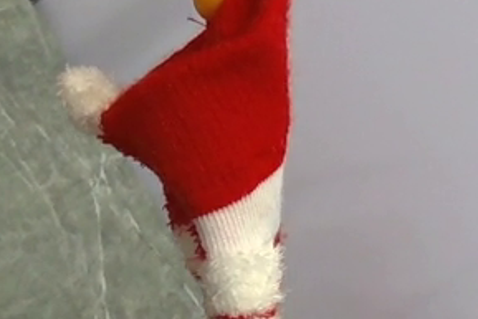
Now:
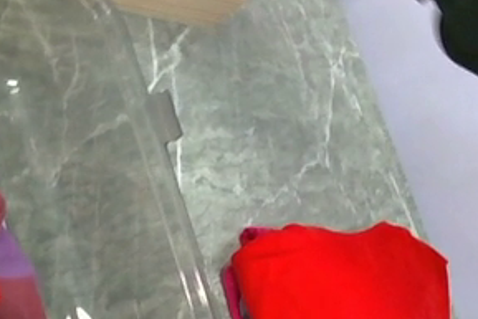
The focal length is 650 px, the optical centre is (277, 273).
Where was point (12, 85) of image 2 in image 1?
out of view
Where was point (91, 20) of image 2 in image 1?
out of view
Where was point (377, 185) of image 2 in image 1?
[173, 311]
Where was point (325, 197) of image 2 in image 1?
out of view
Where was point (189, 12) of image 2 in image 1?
out of view
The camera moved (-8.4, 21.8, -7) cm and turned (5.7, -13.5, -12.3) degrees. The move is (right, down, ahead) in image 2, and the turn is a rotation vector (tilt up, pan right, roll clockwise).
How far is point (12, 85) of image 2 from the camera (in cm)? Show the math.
Same point in image 1: out of view, so can't triangulate
Depth by eye ~ 45.0 cm
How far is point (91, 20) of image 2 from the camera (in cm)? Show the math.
Same point in image 1: out of view, so can't triangulate
Depth by eye ~ 41.5 cm
